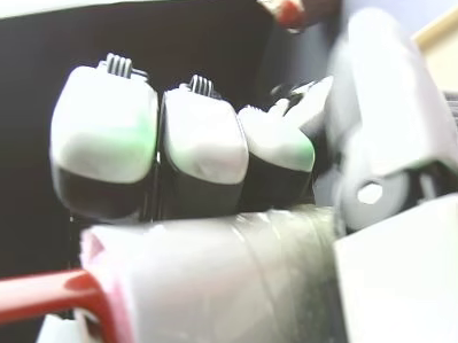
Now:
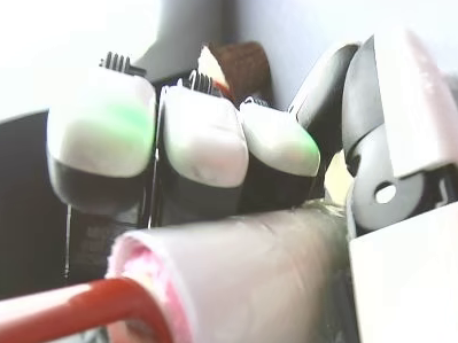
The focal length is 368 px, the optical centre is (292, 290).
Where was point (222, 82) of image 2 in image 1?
[292, 2]
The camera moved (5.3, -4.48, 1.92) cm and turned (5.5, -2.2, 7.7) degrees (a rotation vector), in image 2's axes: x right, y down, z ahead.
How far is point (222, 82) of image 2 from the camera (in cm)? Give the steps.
Match in image 1: (292, 2)
Lens distortion: too large to triangulate
Estimated depth ≈ 39.6 cm
